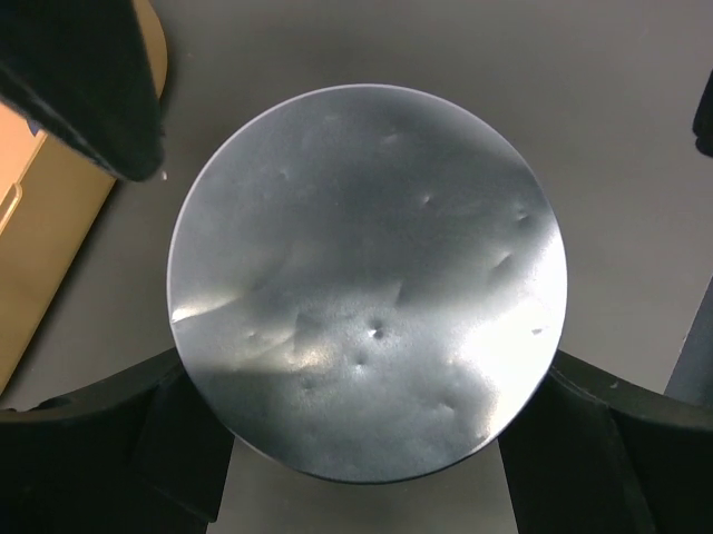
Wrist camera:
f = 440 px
- Depth check: which is nearer the camera, the surface at (168, 49) or the surface at (203, 180)?
A) the surface at (168, 49)
B) the surface at (203, 180)
- B) the surface at (203, 180)
- The surface at (351, 90) is how far from the surface at (495, 418)?
A) 0.045 metres
B) 0.030 metres
C) 0.070 metres
- C) 0.070 metres
- How far is the surface at (440, 352) from where the picture was taken?
A) 0.023 metres
B) 0.043 metres
C) 0.081 metres
- C) 0.081 metres
